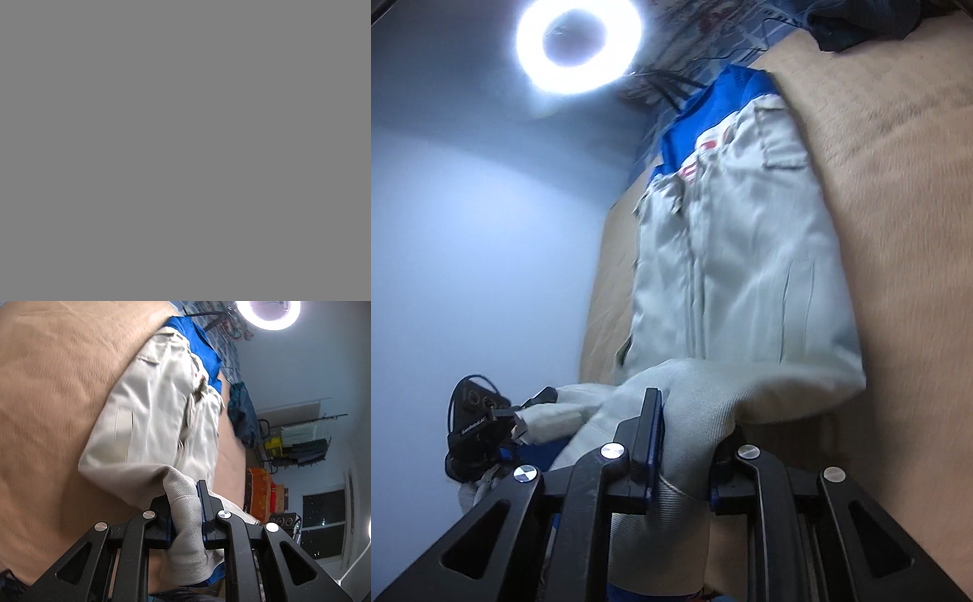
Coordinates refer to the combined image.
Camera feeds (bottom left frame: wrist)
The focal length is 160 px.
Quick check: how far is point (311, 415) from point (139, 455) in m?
approximately 2.997 m
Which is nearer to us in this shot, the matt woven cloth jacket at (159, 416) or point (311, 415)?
the matt woven cloth jacket at (159, 416)
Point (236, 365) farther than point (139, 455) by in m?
approximately 0.866 m
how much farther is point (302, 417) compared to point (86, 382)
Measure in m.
approximately 2.012 m
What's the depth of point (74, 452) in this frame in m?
approximately 0.152 m
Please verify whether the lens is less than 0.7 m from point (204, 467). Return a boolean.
true
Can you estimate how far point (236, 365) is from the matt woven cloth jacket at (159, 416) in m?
approximately 1.125 m
